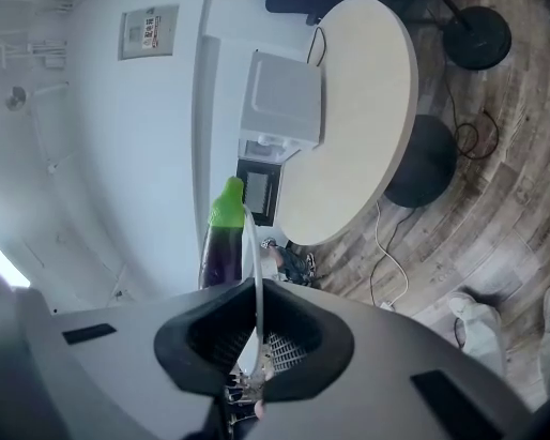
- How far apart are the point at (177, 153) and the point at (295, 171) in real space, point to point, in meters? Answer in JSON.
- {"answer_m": 1.30}
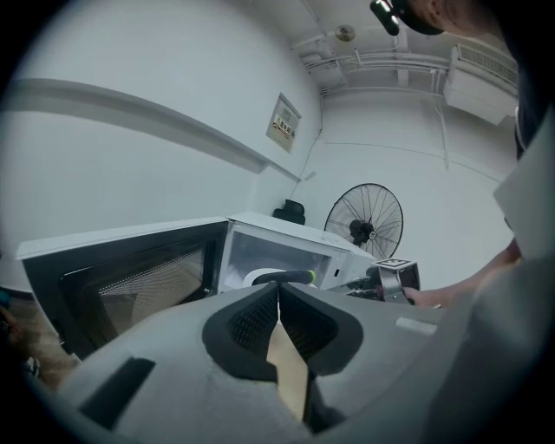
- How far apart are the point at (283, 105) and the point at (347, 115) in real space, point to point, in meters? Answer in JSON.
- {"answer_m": 1.07}
